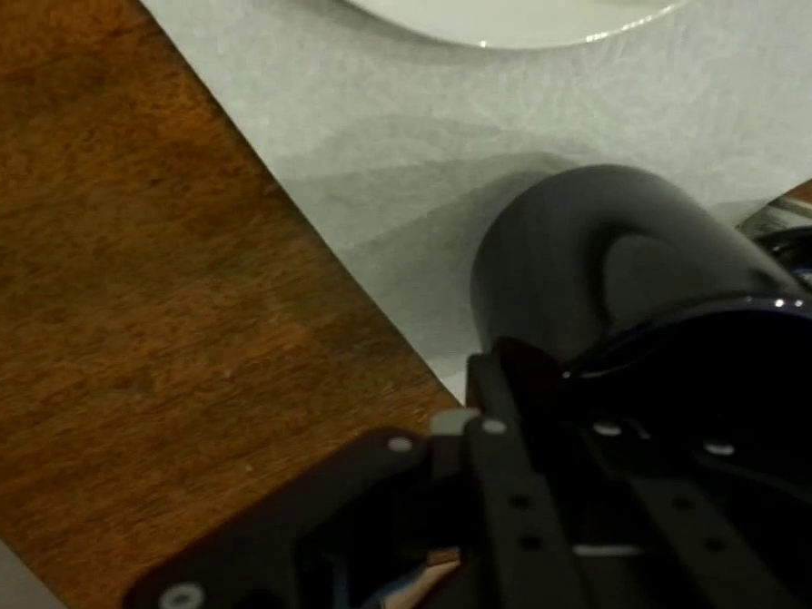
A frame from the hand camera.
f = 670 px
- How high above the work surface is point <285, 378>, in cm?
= 0.0
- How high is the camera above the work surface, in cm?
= 22.5
